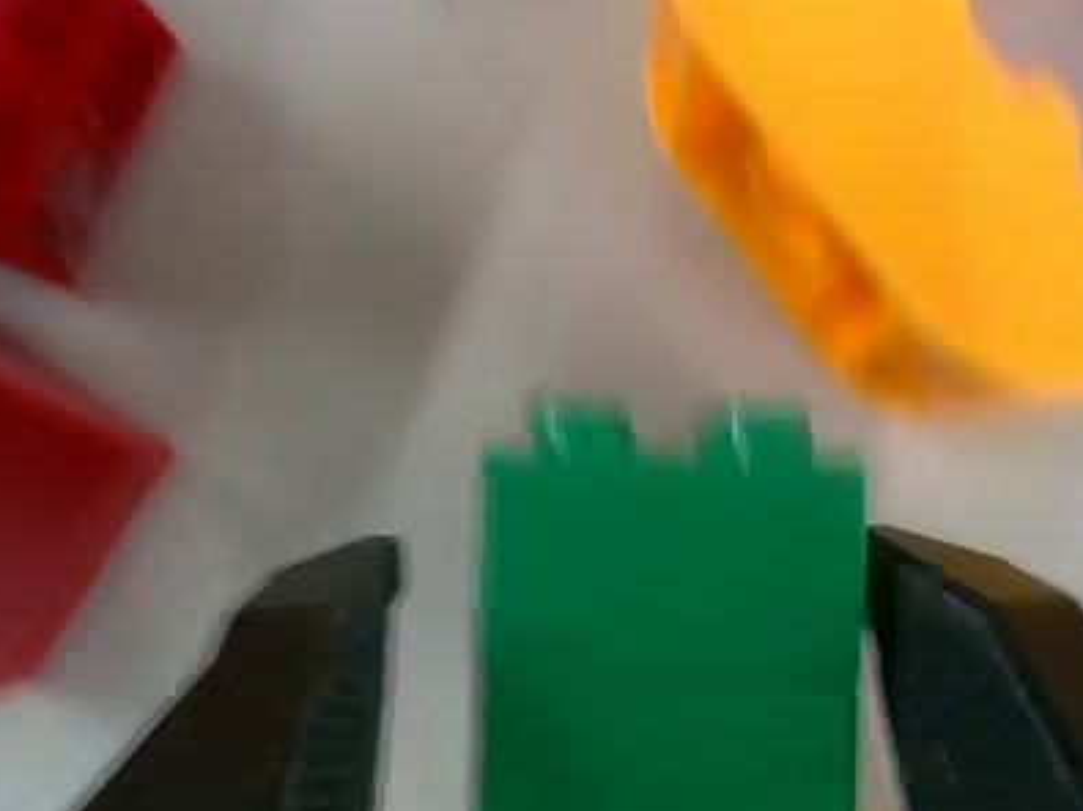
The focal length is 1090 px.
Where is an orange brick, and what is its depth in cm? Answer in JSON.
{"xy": [908, 190], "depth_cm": 8.7}
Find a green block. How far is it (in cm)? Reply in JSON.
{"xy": [664, 656], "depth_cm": 9.2}
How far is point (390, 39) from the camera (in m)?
0.12
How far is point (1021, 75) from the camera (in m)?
0.12
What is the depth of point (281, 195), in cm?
11.6
